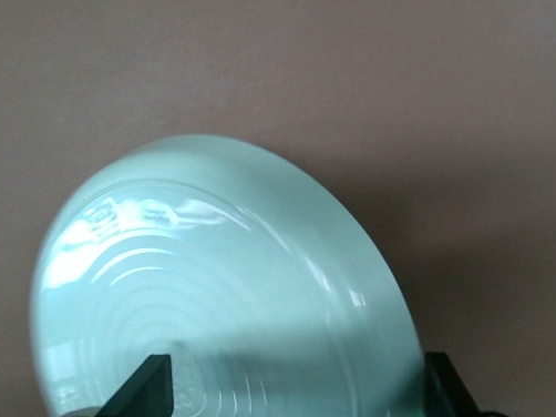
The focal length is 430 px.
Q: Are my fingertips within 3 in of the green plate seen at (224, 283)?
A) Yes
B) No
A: A)
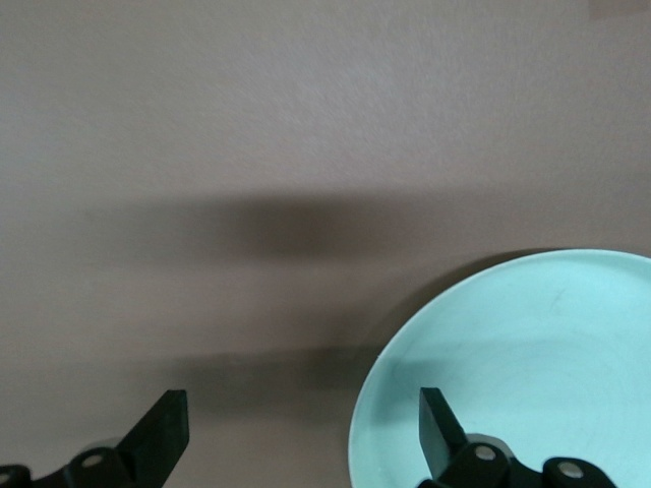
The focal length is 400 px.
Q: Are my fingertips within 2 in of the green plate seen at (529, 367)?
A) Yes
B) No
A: B)
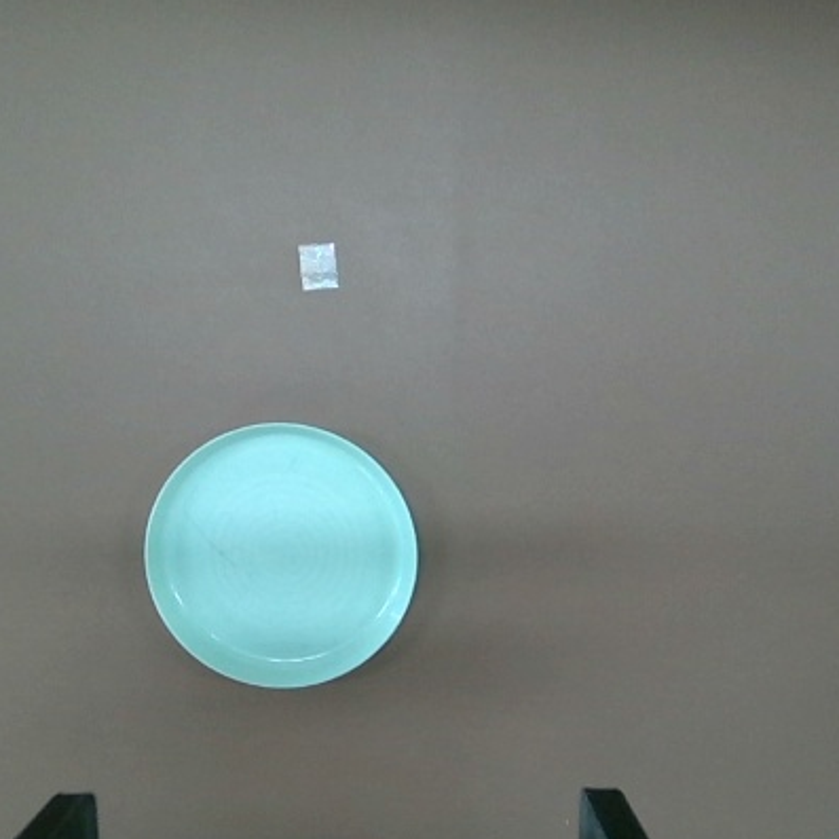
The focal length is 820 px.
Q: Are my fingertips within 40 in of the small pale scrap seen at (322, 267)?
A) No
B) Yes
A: B)
